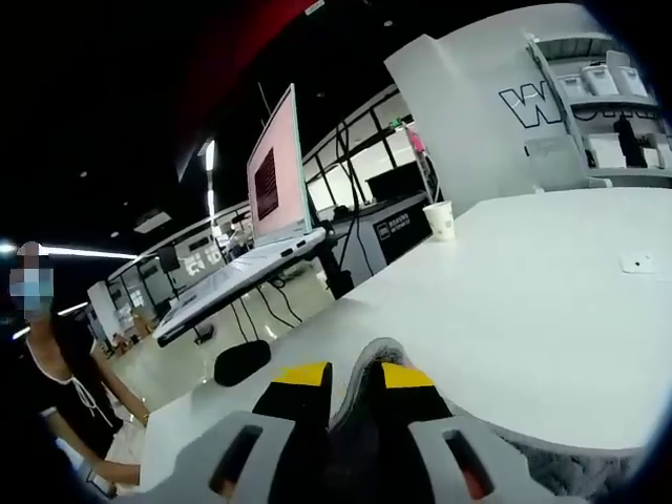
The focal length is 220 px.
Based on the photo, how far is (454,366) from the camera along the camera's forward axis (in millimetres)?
166

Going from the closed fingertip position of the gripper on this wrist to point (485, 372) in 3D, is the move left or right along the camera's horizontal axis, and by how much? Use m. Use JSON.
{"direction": "right", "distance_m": 0.105}

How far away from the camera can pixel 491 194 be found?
1.896m

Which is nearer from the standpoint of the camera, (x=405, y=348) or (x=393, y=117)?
(x=405, y=348)

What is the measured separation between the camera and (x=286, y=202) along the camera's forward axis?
0.357m

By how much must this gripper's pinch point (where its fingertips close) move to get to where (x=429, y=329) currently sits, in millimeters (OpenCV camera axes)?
(83, 20, 106)

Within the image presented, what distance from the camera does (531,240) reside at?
0.328 meters

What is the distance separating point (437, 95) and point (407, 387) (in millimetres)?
2785

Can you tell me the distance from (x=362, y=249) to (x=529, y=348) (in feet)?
6.303

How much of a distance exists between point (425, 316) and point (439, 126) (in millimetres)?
2543

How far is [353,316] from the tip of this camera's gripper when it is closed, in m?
0.199

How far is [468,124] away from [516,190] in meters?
0.853

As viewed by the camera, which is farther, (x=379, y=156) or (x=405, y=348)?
(x=379, y=156)

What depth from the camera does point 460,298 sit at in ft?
0.871

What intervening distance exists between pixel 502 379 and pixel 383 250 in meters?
2.010

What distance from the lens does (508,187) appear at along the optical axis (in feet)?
5.670

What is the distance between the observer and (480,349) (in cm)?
17.1

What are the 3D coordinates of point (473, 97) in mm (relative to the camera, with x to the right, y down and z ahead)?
(1323, -1748, 1560)

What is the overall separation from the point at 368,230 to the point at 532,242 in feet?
5.739

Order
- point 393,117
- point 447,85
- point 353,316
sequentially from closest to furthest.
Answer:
point 353,316 < point 447,85 < point 393,117

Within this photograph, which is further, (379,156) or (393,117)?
(379,156)

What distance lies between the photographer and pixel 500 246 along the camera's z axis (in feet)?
1.211

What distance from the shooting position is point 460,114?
1.770 meters

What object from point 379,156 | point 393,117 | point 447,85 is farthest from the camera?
point 379,156

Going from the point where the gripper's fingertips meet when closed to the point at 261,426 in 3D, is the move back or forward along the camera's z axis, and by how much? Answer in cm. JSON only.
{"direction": "back", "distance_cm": 7.4}

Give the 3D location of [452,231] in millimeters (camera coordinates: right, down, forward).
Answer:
(266, -79, 516)

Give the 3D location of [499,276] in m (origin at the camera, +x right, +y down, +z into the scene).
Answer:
(0.224, 0.021, 0.273)
